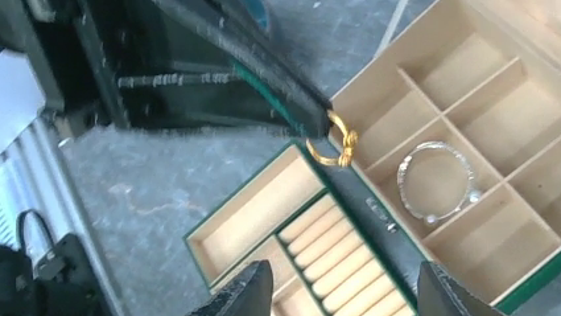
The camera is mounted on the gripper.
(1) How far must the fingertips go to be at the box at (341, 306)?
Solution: The box at (341, 306) is 30.4 cm away.
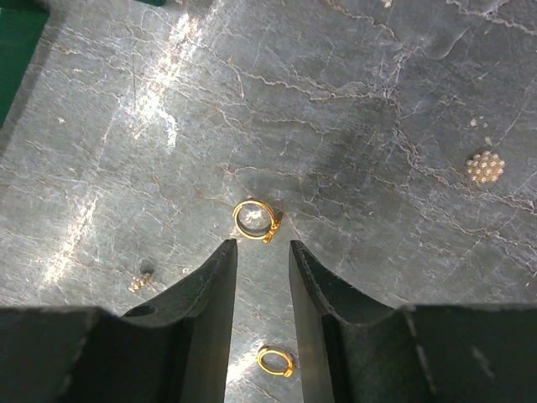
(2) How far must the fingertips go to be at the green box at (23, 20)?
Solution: The green box at (23, 20) is 13.7 cm away.
